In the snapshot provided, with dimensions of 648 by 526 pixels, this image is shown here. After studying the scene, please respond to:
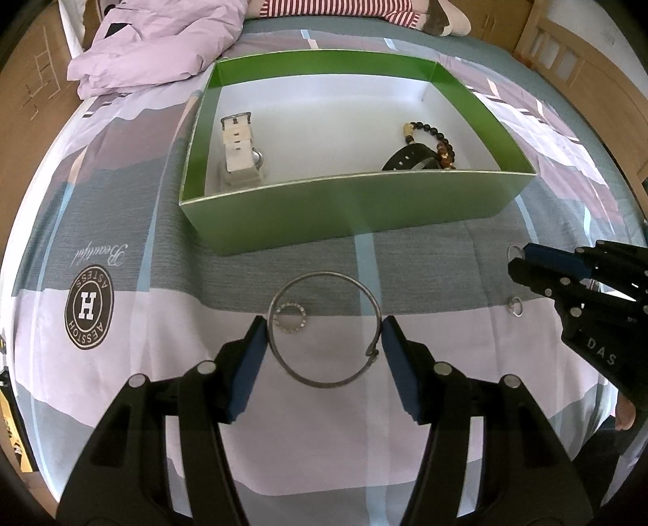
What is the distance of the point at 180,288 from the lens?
14.5 cm

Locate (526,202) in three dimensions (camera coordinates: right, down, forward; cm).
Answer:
(25.3, -7.0, 23.1)

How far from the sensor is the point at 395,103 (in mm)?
276

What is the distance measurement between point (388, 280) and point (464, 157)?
19.0 cm

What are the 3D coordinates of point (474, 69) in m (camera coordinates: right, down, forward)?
(0.365, -0.457, 0.388)

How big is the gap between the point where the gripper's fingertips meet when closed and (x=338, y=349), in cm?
4.0

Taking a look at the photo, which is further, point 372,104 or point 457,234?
point 372,104

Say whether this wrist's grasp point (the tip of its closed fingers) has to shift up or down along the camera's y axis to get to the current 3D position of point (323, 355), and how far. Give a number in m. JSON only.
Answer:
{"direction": "down", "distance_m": 0.030}

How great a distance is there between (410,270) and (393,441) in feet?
0.425

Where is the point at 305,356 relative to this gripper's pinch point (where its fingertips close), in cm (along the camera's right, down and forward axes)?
(-1.2, 3.1, 2.5)

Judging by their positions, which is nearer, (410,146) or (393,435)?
(393,435)

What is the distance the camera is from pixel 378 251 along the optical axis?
19.0 centimetres

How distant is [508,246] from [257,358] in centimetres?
24.5

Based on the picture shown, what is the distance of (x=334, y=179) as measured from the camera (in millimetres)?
125

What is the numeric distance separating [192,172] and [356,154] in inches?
6.15

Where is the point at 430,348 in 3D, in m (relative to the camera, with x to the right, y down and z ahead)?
(0.077, 0.066, 0.161)

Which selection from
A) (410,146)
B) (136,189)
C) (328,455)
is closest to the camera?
(328,455)

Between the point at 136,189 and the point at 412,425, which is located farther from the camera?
the point at 136,189

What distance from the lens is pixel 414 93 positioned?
271 mm

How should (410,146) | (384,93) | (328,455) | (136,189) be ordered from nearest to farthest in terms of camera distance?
(328,455) < (410,146) < (136,189) < (384,93)

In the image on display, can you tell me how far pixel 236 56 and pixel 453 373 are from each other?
1.794ft

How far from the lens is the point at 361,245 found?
0.627ft

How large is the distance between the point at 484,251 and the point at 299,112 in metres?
0.248

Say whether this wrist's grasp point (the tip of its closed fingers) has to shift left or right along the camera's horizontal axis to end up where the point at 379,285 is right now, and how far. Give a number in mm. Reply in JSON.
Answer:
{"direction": "right", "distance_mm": 40}

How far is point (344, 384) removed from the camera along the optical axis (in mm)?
149

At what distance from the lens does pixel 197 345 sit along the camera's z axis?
0.135m

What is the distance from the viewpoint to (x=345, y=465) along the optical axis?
0.124 metres
